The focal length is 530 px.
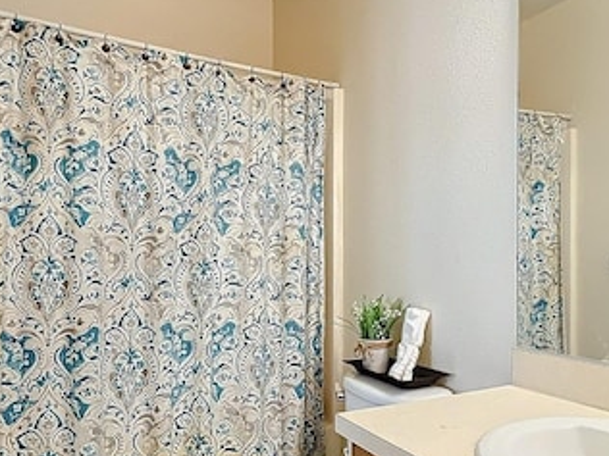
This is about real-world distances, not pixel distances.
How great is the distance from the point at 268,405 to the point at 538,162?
131 cm

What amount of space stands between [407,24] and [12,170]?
135 cm

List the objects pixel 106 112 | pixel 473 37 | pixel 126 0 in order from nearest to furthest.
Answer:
pixel 473 37 < pixel 106 112 < pixel 126 0

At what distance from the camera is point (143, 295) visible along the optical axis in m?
1.85

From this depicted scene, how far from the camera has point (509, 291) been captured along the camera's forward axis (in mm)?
1384

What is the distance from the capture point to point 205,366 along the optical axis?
193 cm

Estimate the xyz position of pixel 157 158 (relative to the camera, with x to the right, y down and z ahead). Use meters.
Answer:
(-0.50, -0.22, 1.91)

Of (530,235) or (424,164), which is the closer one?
(530,235)

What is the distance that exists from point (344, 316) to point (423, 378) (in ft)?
2.10

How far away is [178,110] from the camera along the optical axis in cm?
197

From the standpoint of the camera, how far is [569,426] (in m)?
0.96

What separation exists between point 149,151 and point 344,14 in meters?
0.99

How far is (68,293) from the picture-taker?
5.75 feet

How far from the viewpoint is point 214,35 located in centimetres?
283

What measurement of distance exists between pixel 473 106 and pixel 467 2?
305 millimetres

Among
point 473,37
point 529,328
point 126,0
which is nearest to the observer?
point 529,328

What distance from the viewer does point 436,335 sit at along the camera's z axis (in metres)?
1.64

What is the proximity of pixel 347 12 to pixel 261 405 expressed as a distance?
63.3 inches

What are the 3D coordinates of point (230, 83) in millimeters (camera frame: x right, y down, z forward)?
(-265, -518, 2069)

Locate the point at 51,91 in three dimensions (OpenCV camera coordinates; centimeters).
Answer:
(-79, -41, 179)

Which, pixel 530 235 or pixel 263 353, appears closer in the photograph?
pixel 530 235

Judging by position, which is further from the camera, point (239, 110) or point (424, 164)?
point (239, 110)

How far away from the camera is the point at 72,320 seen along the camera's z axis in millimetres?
1749
